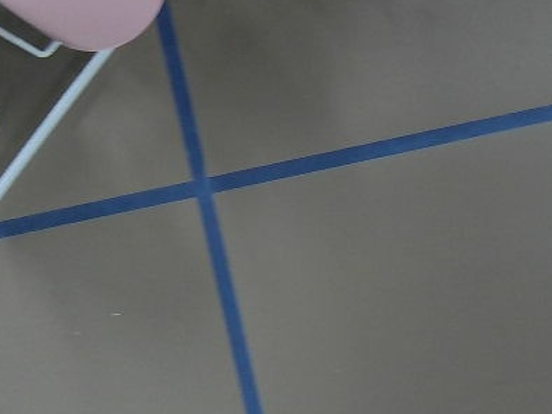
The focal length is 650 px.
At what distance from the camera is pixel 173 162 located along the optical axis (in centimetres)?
38.8

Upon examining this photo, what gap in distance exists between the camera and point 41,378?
0.387 metres

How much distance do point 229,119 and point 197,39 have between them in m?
0.051

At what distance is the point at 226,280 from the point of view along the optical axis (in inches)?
15.23

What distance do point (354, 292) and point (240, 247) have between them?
0.073 m

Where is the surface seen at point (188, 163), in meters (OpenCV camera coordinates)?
(-0.052, -0.026, 0.388)

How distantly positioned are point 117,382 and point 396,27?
0.885 feet

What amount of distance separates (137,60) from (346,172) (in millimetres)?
142

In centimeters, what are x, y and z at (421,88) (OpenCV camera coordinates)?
(8.6, -7.0, 38.7)

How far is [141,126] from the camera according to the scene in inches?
15.29

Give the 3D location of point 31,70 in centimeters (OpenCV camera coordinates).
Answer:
(-14.7, -8.2, 38.8)

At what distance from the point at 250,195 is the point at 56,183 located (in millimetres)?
117

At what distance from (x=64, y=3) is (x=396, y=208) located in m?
0.217

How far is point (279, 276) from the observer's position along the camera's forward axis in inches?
15.23

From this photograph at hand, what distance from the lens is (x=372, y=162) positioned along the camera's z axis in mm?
387

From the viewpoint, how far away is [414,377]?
38.5 centimetres

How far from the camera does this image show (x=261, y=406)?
0.385 metres

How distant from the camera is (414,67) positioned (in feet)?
1.272
